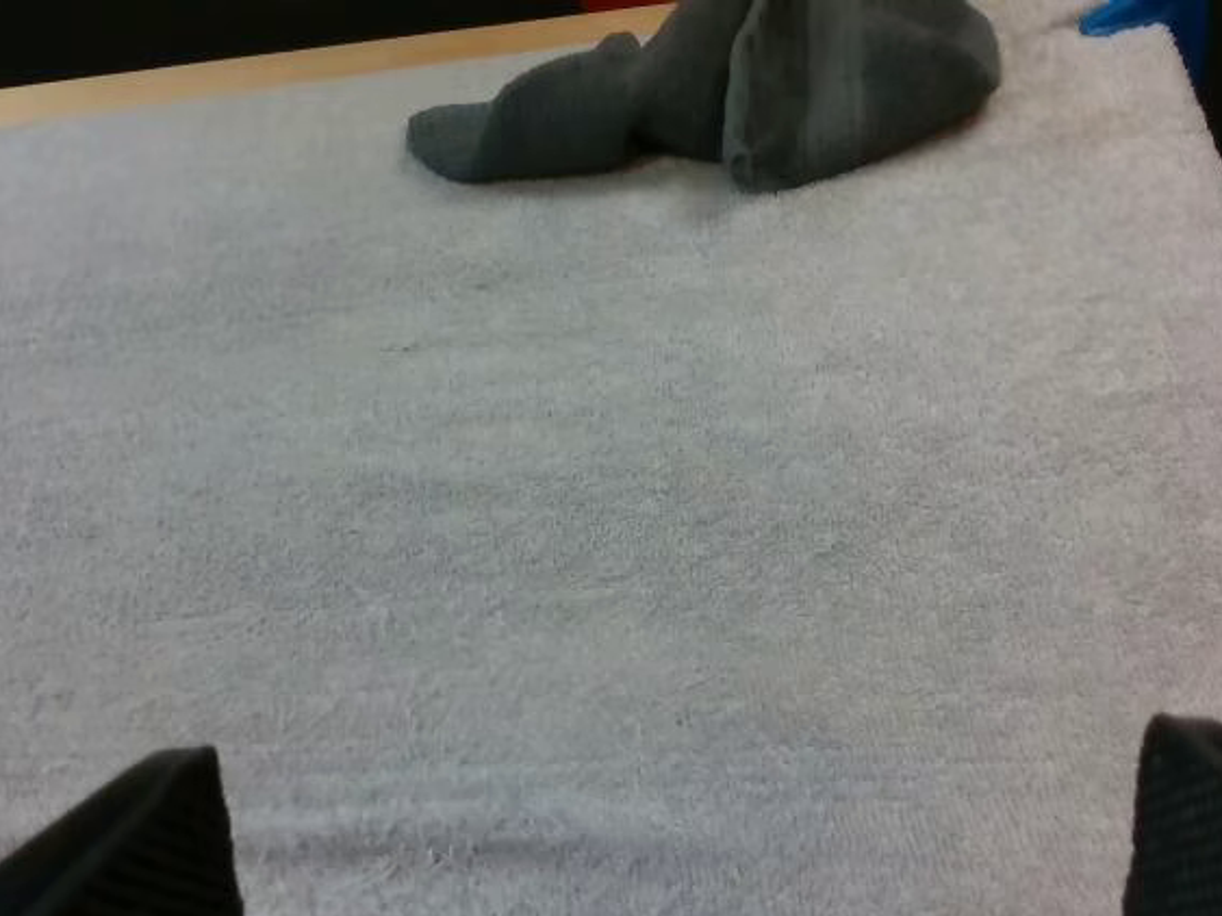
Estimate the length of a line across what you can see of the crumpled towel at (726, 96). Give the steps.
True size ~ 20.7 cm
Opposite edges: (495, 96), (988, 96)
Size in pixels = 988 - 495 = 493 px
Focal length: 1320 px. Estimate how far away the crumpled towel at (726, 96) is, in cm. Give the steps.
Depth = focal length * true size / size in pixels = 1320 * 20.7 / 493 = 55.4 cm
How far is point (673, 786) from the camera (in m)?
0.37
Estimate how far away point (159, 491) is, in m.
0.49
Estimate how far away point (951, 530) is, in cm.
41.4
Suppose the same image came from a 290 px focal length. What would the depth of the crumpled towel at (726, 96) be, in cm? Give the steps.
Depth = focal length * true size / size in pixels = 290 * 20.7 / 493 = 12.2 cm
